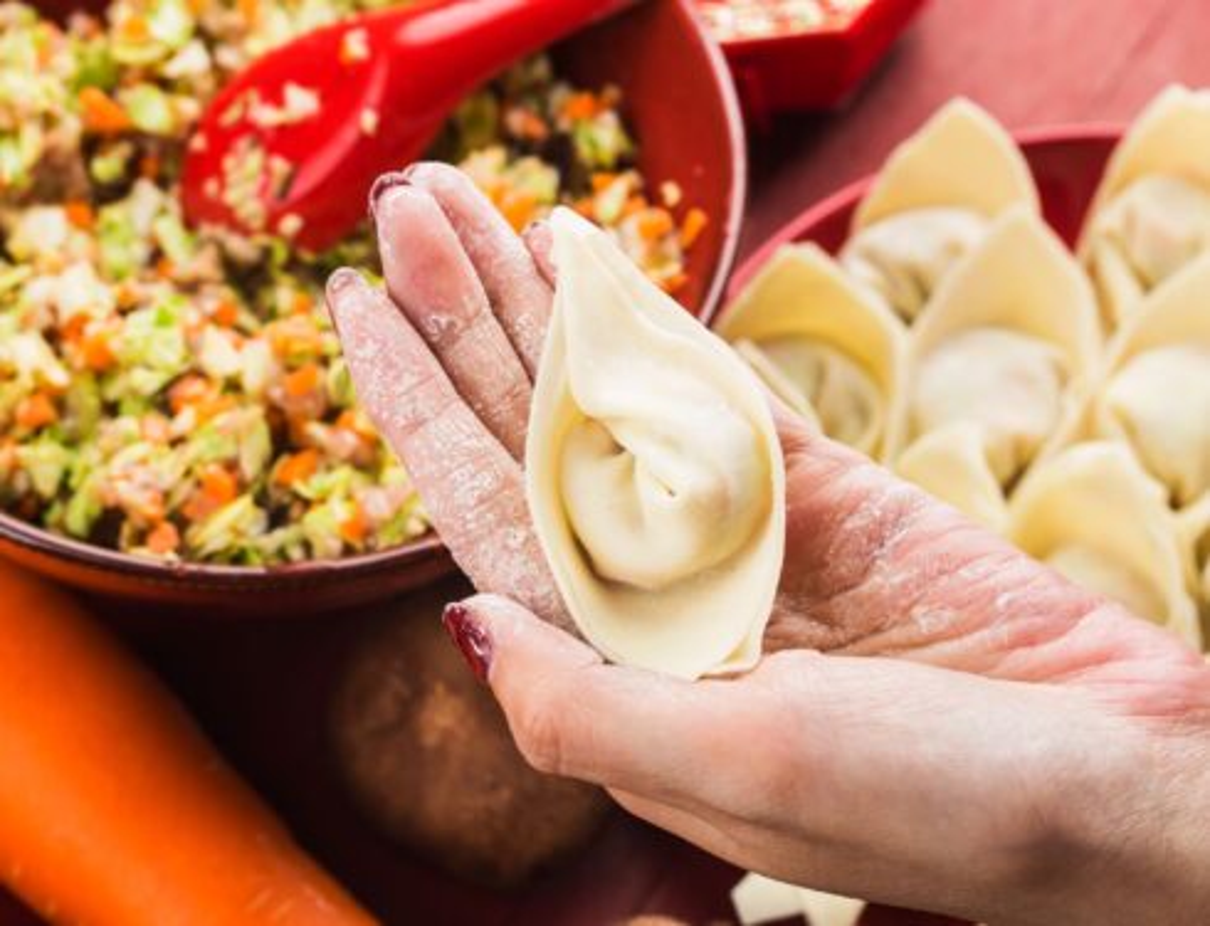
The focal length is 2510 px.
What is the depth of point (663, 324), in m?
0.47
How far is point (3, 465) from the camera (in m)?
0.57
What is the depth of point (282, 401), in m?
0.59
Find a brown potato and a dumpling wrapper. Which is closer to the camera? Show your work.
Brown potato: at (448, 756), depth ≈ 62.5 cm
Dumpling wrapper: at (650, 472), depth ≈ 47.0 cm
Comparison: 47.0 < 62.5
Closer to the camera: dumpling wrapper
